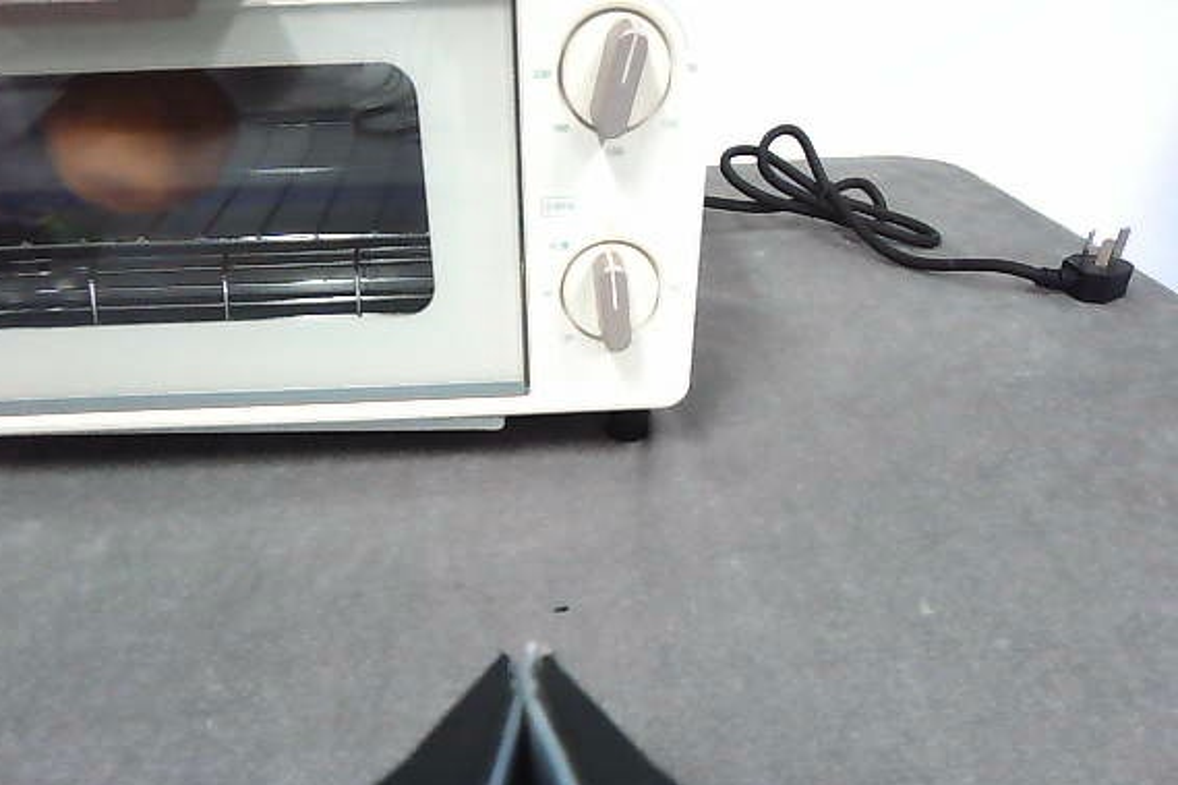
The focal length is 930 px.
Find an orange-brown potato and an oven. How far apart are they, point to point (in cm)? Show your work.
Orange-brown potato: pixel (139, 160), depth ≈ 32.4 cm
Oven: pixel (168, 216), depth ≈ 33.6 cm
Gap in the image plane ≈ 1.6 cm
Depth gap = 33.6 − 32.4 = 1.2 cm
Distance = √(gap in the image plane² + depth gap²) = √(1.6² + 1.2²) = 2.0 cm
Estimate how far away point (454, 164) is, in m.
0.323
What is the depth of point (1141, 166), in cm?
80.3
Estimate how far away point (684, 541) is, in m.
0.350
